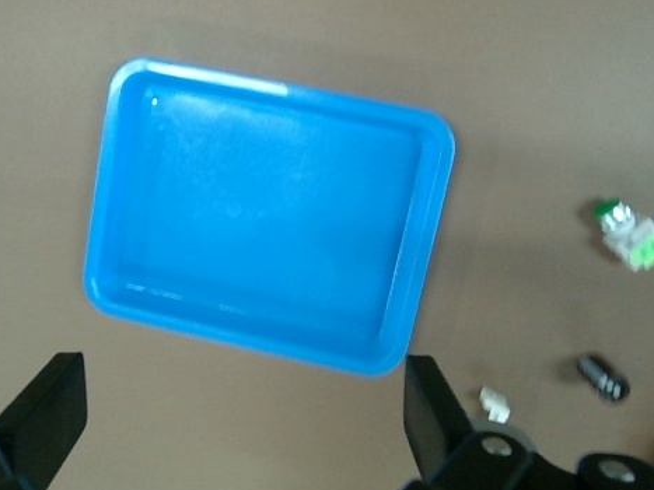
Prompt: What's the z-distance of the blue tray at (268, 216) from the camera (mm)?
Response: 552 millimeters.

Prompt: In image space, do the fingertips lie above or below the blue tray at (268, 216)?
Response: Below.

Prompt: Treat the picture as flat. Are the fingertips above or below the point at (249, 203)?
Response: Below.

